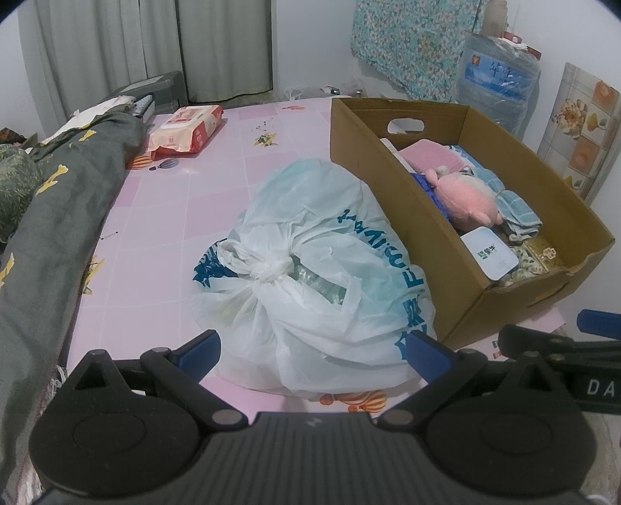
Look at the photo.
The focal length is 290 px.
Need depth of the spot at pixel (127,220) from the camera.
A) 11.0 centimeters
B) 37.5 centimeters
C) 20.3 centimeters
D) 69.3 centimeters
B
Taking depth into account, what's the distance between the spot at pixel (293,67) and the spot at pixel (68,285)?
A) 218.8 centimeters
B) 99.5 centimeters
A
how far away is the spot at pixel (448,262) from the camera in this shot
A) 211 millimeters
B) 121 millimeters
A
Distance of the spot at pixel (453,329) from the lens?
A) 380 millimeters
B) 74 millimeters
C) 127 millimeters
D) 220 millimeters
D
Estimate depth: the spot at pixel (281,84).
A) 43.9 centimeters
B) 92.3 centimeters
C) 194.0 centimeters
C
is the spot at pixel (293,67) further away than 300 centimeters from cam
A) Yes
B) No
B
